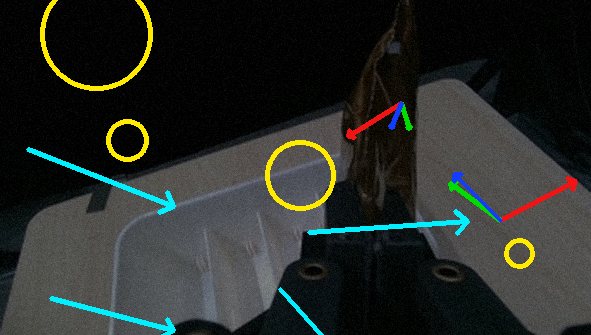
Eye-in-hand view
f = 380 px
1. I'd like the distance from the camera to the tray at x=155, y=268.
about 34.3 centimetres
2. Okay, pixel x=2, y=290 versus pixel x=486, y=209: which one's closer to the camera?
pixel x=486, y=209
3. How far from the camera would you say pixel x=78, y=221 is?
about 46.5 centimetres
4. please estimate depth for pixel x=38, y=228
about 47.0 centimetres
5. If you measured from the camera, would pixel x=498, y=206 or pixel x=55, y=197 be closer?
pixel x=498, y=206
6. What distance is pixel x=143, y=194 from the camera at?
about 47.8 centimetres
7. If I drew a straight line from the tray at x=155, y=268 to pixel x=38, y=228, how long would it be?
about 22.5 centimetres
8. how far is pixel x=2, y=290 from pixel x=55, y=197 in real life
about 34.0 centimetres
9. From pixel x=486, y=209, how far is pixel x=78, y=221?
about 46.8 centimetres
